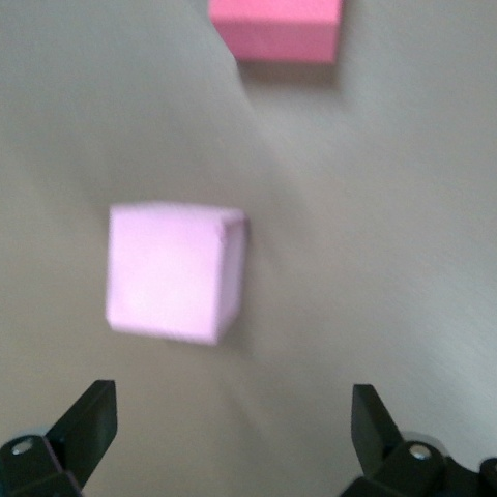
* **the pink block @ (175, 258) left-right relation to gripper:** left
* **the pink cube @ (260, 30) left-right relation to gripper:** right
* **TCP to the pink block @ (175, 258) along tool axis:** 4.3 centimeters
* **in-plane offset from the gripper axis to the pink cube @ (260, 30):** 1.0 centimeters to the right / 16.4 centimeters up
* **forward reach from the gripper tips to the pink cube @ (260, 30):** 3.7 centimeters
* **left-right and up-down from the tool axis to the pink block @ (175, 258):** 3.2 centimeters to the left / 5.6 centimeters up
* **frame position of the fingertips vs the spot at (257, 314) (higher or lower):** lower
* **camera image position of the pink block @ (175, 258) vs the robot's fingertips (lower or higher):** higher
